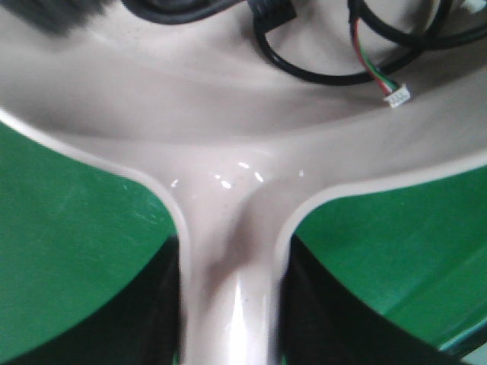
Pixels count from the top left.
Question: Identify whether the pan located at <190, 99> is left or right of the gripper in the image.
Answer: Left.

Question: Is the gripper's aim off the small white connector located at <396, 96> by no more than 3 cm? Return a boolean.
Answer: False

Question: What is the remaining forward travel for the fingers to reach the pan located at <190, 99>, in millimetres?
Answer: 38 mm.

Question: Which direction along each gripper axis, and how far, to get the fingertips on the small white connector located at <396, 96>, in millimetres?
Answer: 51 mm to the right, 49 mm up, 15 mm forward.

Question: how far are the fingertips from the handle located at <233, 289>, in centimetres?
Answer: 3 cm.

